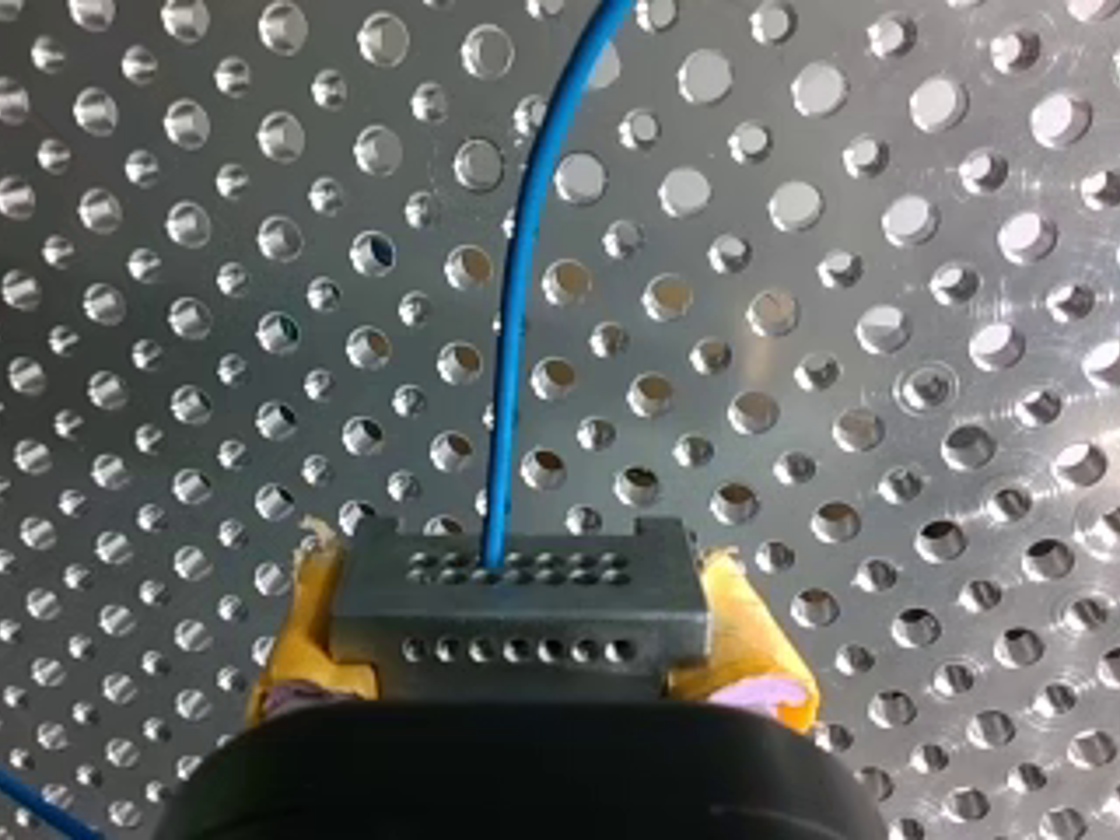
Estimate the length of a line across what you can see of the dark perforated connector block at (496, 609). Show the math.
True size ≈ 3.9 cm
Opposite edges: (334, 609), (705, 609)
Size in pixels = 705 - 334 = 371 px
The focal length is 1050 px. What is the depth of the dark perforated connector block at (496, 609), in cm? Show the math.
Depth = focal length * true size / size in pixels = 1050 * 3.9 / 371 = 11.0 cm
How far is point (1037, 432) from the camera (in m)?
0.20
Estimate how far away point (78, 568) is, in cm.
25.8
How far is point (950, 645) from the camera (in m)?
0.22
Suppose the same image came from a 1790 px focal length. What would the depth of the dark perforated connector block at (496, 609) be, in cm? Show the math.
Depth = focal length * true size / size in pixels = 1790 * 3.9 / 371 = 18.8 cm
